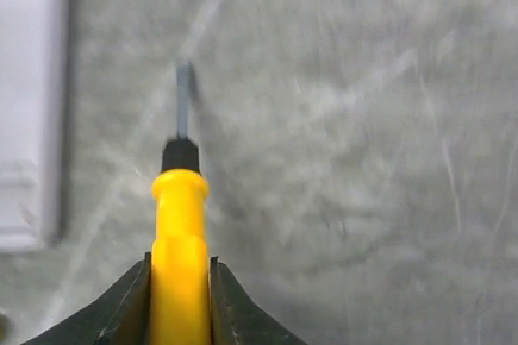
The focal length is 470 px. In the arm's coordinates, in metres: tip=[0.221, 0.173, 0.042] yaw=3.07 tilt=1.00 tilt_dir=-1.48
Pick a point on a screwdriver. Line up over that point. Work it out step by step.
Screwdriver: at (181, 322)
Spot straight below the gripper: (180, 272)
Offset right in the image ≈ 0.009 m
Offset up in the image ≈ -0.012 m
Image right, in the arm's axes = (cos(yaw), sin(yaw)) = (cos(3.07), sin(3.07)) = (-0.997, 0.072)
Image up, in the arm's axes = (-sin(yaw), cos(yaw)) = (-0.072, -0.997)
Move = offset right × image right + offset up × image up = 0.009 × (-0.997, 0.072) + (-0.012) × (-0.072, -0.997) = (-0.008, 0.013) m
Target = tip + move = (0.221, 0.173) + (-0.008, 0.013) = (0.213, 0.186) m
Distance to move = √((-0.008)² + 0.013²) = 0.015 m
Lined up to begin with (within 0.02 m)? 0.015 < 0.02, so yes
